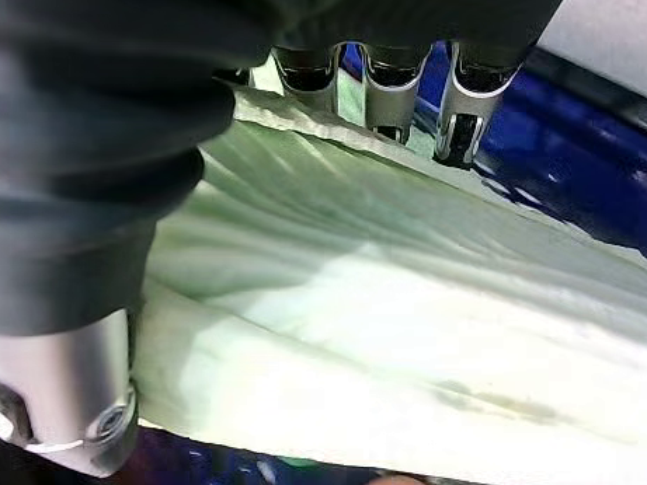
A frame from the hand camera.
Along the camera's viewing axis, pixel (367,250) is 0.099 m out.
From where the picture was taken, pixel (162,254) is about 0.092 m away.
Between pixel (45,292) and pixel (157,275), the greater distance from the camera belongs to pixel (157,275).
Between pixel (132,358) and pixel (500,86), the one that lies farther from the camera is pixel (500,86).
